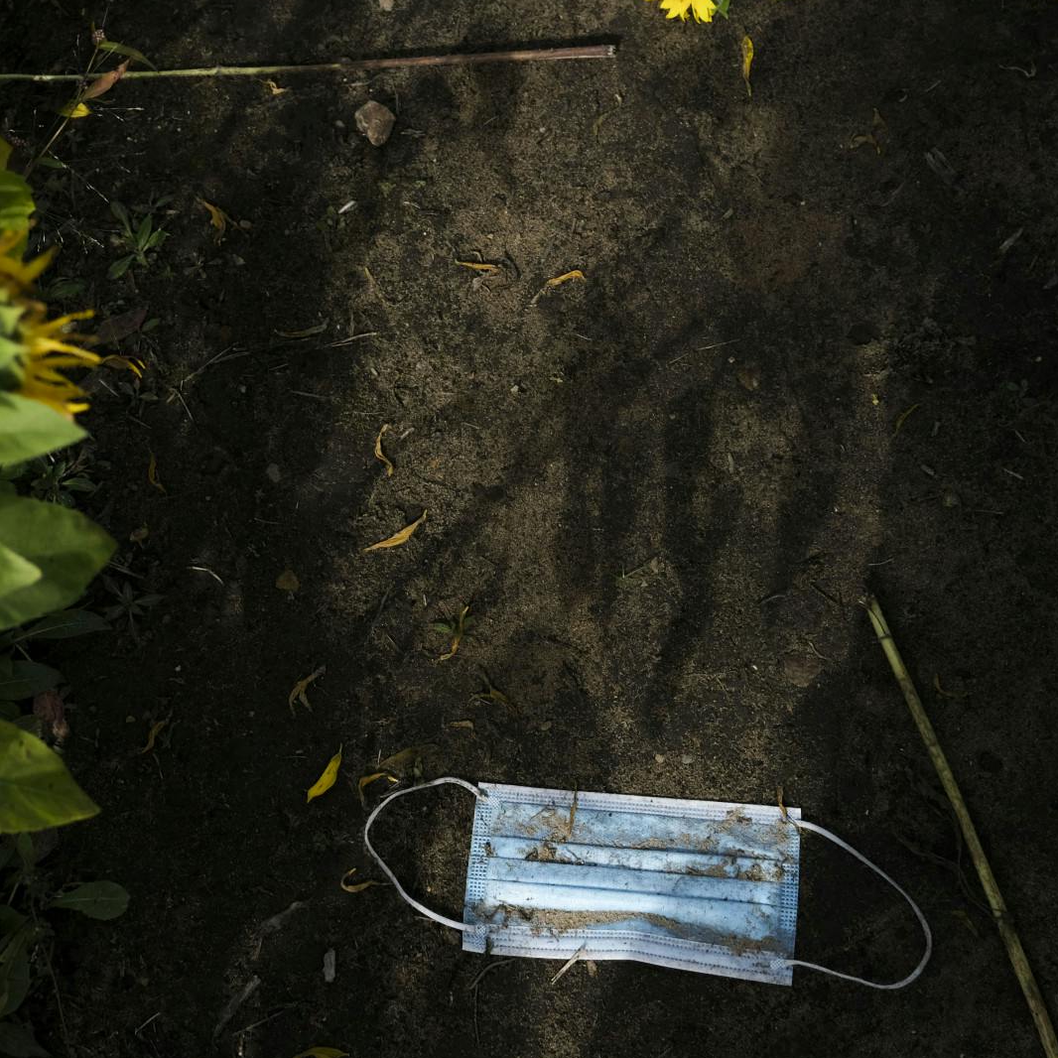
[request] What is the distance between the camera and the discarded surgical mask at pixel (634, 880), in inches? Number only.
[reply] 40.7
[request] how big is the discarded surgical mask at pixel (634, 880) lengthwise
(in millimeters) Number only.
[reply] 319
